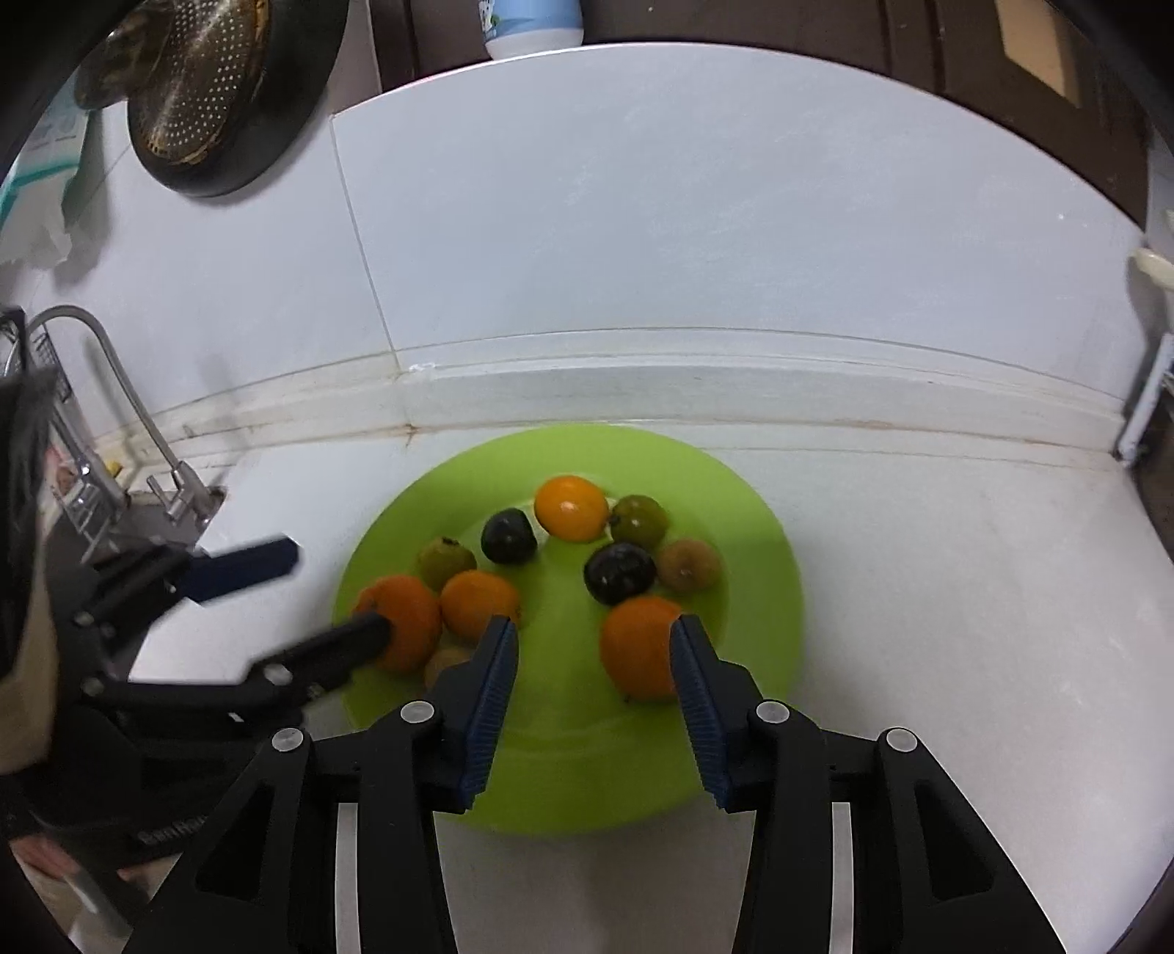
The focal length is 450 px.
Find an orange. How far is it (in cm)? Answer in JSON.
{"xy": [572, 508], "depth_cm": 21.3}
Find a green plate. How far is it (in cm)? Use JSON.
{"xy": [580, 759], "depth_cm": 14.9}
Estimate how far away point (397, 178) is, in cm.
20.1
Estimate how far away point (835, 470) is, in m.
0.256
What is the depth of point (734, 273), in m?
0.236
